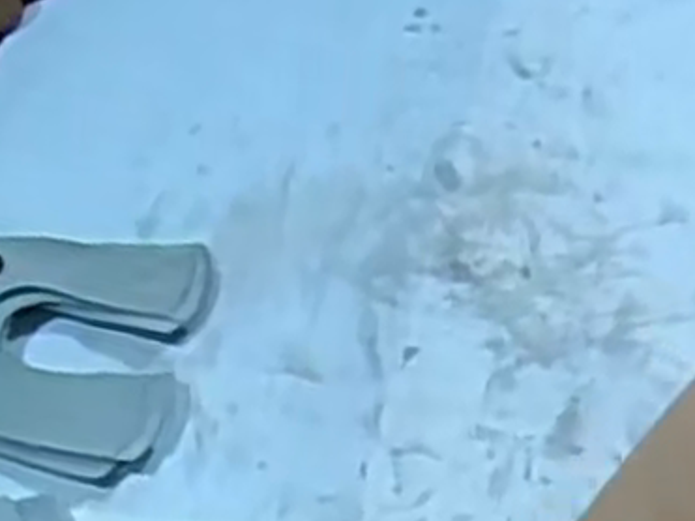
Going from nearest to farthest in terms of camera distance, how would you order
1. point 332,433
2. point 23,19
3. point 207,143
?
point 332,433 < point 207,143 < point 23,19

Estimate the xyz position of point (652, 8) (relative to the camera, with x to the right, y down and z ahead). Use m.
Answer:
(0.230, -0.190, 1.014)

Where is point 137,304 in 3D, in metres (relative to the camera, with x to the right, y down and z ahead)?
(-0.124, 0.026, 0.837)

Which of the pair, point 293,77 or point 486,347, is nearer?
point 486,347

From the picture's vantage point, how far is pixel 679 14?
39.22 inches

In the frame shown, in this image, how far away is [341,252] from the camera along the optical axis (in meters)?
0.85

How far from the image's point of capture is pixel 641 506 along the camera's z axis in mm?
441

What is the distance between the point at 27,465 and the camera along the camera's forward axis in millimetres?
760

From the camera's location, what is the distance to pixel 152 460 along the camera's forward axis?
76.2cm

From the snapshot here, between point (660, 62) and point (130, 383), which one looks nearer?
point (130, 383)

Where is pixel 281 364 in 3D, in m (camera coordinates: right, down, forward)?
(-0.037, 0.060, 0.806)

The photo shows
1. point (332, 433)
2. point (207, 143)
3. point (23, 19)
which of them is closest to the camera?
point (332, 433)

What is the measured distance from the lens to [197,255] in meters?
0.86

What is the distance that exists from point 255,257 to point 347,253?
0.06 meters

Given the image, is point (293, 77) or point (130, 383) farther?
point (293, 77)

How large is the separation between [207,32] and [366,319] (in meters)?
0.32

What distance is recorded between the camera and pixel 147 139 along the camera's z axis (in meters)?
0.94

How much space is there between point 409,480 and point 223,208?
0.796ft

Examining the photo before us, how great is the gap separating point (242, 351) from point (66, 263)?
0.12 m

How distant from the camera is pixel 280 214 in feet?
2.92

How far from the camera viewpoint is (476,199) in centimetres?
89.1

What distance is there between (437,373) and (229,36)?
0.36m

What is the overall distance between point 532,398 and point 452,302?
0.09 meters
